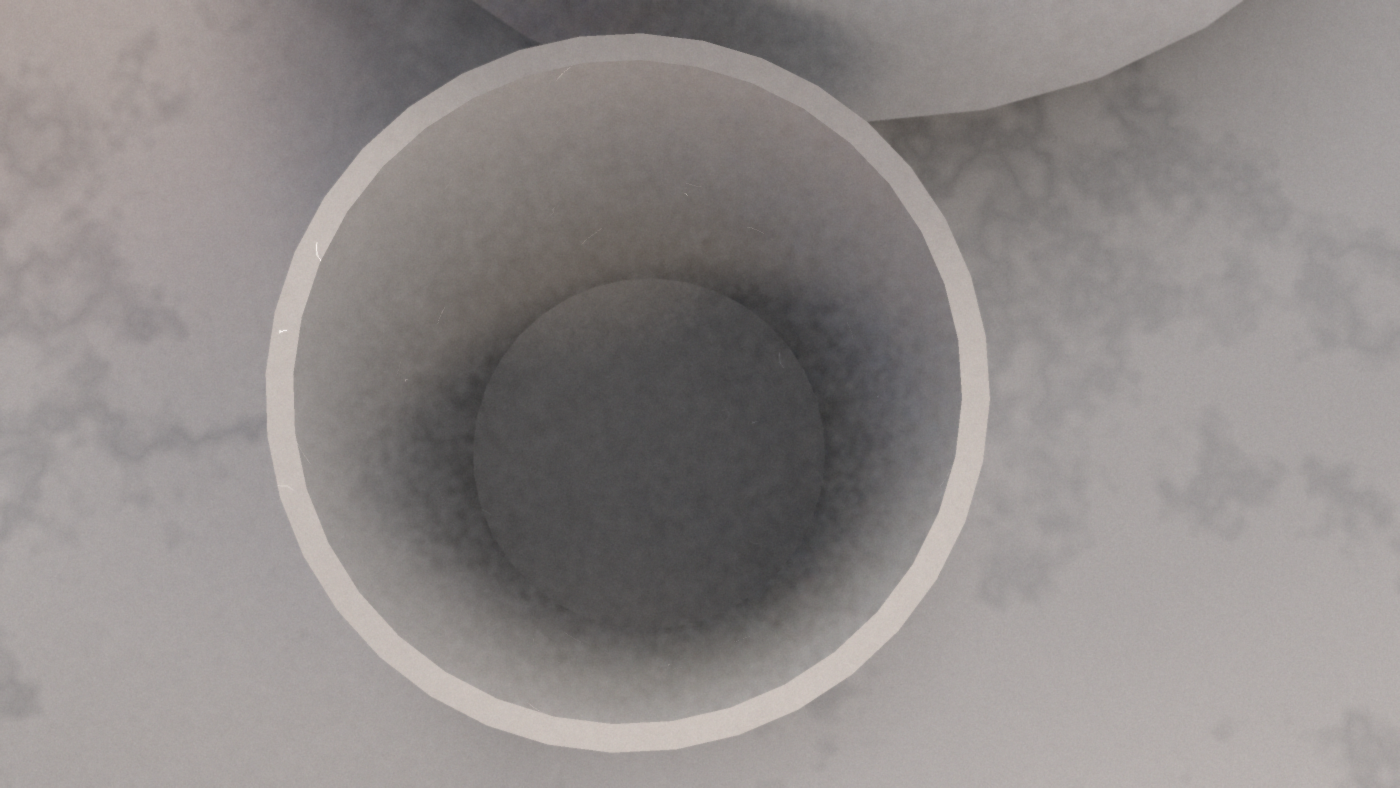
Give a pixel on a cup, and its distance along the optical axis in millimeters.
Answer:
[627,393], 328 millimeters

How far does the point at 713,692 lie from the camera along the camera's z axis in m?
0.262

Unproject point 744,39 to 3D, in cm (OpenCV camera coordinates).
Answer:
(0.6, -4.4, 29.5)

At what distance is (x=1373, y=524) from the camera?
328 mm

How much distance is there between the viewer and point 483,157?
0.274 meters

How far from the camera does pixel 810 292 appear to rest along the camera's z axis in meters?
0.304

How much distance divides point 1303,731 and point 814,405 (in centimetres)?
8.1

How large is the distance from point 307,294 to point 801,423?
3.62 inches

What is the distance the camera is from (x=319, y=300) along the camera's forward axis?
0.852 feet

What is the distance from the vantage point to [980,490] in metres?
0.330

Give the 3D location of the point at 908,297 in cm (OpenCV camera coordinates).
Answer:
(2.4, -1.1, 27.0)

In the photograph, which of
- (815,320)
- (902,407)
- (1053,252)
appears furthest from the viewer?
(1053,252)

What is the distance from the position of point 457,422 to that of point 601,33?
0.056 metres

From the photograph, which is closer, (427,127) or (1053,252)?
(427,127)

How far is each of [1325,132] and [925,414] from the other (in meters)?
0.099

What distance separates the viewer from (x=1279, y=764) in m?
0.325

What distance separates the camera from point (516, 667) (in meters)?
0.271

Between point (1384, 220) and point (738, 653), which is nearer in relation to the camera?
point (738, 653)
